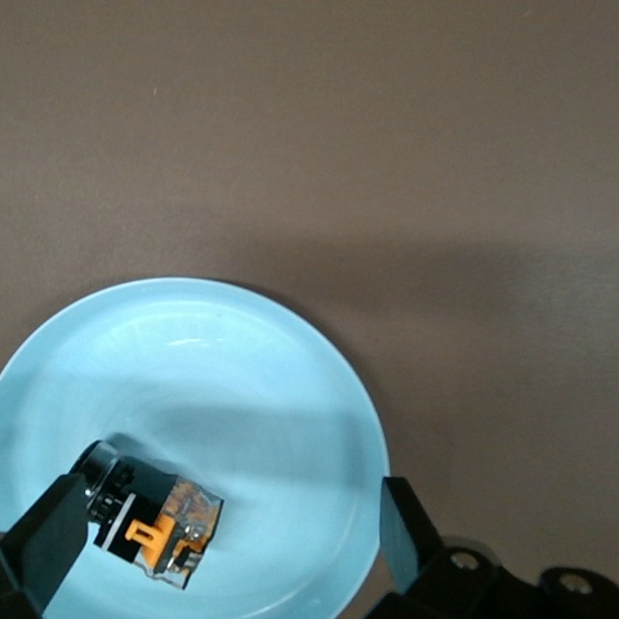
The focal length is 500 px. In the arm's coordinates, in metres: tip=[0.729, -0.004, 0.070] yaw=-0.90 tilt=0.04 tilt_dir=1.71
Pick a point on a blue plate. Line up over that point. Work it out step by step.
Blue plate: at (216, 386)
Spot straight below the gripper: (247, 437)
Offset right in the image ≈ -0.015 m
Offset up in the image ≈ 0.025 m
Image right, in the arm's axes = (cos(yaw), sin(yaw)) = (cos(-0.90), sin(-0.90)) = (0.622, -0.783)
Image up, in the arm's axes = (-sin(yaw), cos(yaw)) = (0.783, 0.622)
Move = offset right · image right + offset up · image up = -0.015 · (0.622, -0.783) + 0.025 · (0.783, 0.622) = (0.010, 0.027) m
Goal = tip + move = (0.729, -0.004) + (0.010, 0.027) = (0.739, 0.023) m
Length of the move = √(0.010² + 0.027²) = 0.029 m
Already lined up (within 0.02 m)? 0.029 ≥ 0.02, so no
